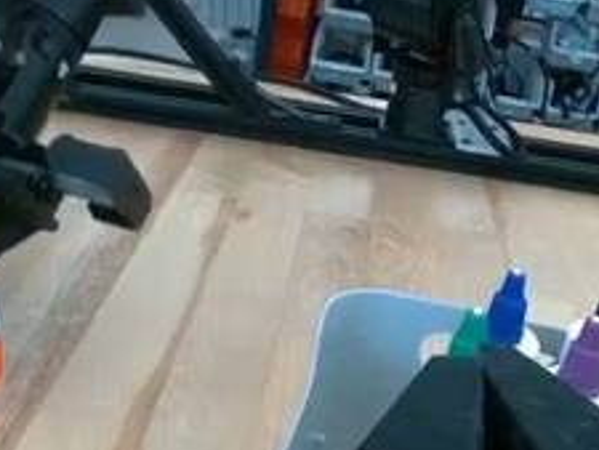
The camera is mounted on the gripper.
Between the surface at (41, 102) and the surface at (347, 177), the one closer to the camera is the surface at (41, 102).
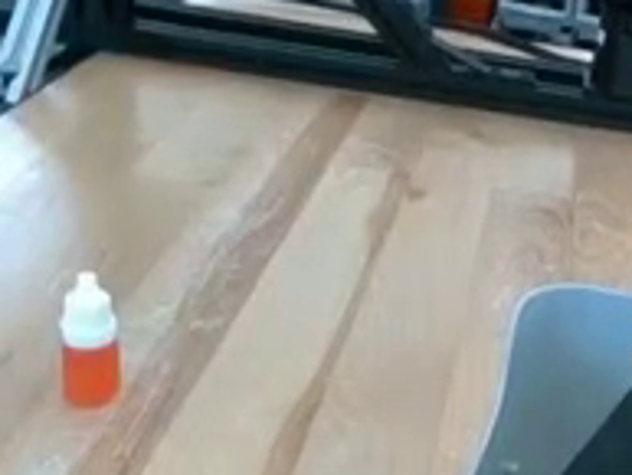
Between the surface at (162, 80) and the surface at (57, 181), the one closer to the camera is the surface at (57, 181).
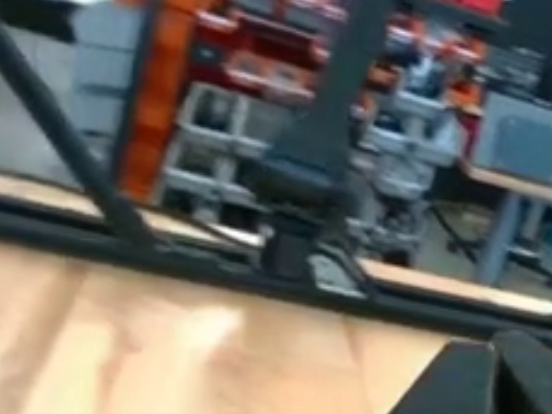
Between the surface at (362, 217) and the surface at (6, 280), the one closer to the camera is the surface at (6, 280).
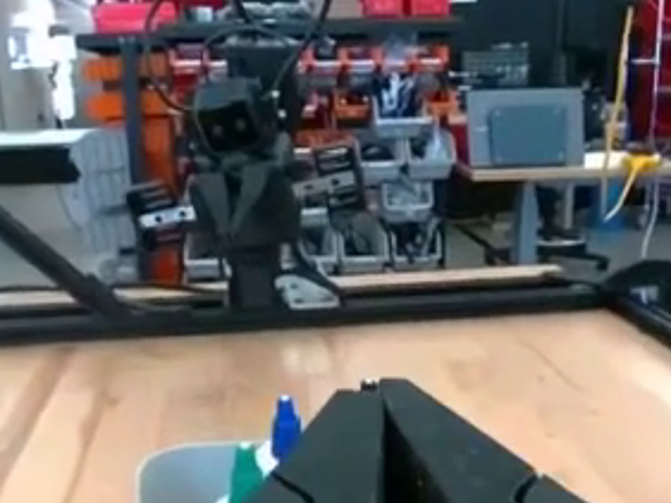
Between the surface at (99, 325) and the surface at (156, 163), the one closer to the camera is the surface at (99, 325).
